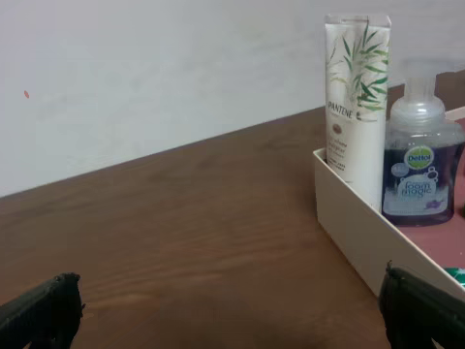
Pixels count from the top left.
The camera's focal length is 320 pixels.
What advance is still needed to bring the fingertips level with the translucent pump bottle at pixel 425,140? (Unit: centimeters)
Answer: 18.6 cm
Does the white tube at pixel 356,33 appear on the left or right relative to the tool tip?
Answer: right
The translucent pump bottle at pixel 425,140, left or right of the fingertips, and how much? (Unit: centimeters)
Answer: 17.4 cm to the right
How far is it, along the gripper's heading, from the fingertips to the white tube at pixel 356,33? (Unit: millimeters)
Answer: 177 mm
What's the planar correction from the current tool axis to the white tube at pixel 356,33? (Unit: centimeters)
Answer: 9.5 cm to the right, 6.5 cm up
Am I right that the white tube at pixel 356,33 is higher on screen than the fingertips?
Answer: yes
